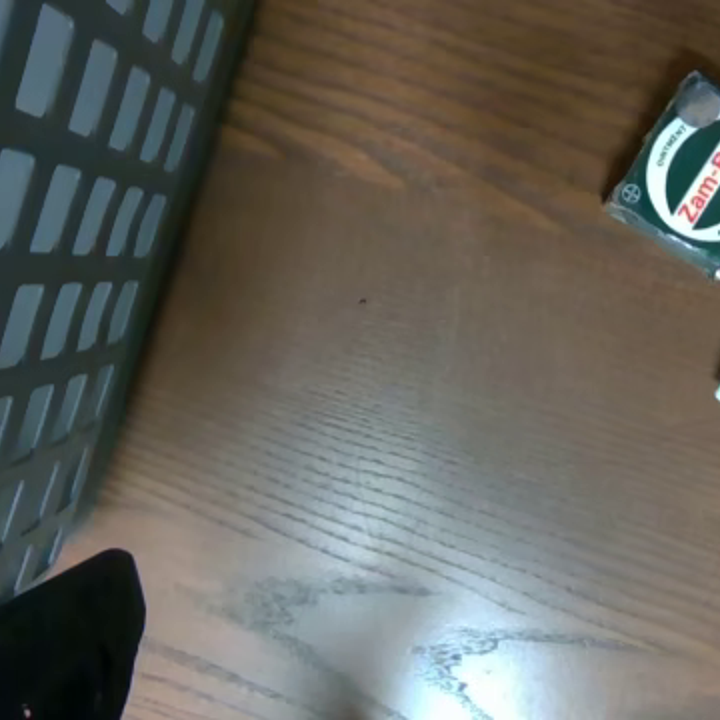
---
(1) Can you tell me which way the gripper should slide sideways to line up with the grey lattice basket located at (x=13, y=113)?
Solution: Left
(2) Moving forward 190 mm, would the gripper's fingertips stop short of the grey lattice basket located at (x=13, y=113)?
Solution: No
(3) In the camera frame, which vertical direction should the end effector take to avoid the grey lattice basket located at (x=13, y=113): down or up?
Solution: Down
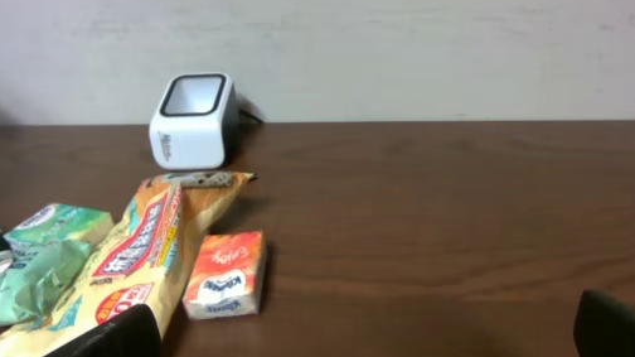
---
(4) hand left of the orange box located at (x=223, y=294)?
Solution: No
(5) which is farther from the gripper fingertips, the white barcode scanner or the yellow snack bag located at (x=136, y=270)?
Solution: The white barcode scanner
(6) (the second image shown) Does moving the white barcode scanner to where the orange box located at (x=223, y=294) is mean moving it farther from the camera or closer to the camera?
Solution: Closer
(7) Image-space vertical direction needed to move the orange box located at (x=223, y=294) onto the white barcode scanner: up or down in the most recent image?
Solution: Up
